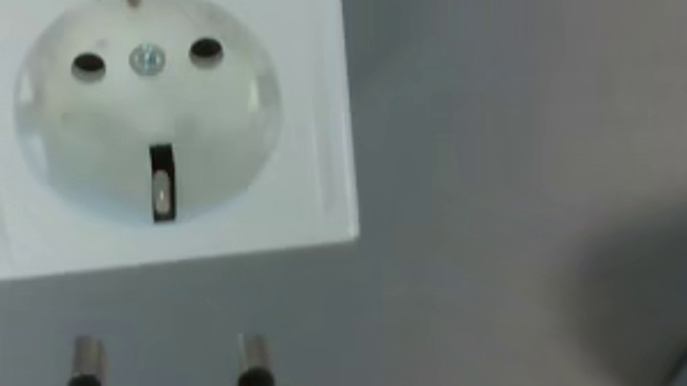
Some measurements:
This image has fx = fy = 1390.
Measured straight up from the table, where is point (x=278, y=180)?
It's 0.050 m up.
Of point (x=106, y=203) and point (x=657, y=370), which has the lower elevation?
Point (x=657, y=370) is lower.
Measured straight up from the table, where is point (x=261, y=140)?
It's 0.046 m up.
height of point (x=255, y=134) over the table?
Its height is 0.045 m.
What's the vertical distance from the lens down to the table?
It's 0.237 m up.
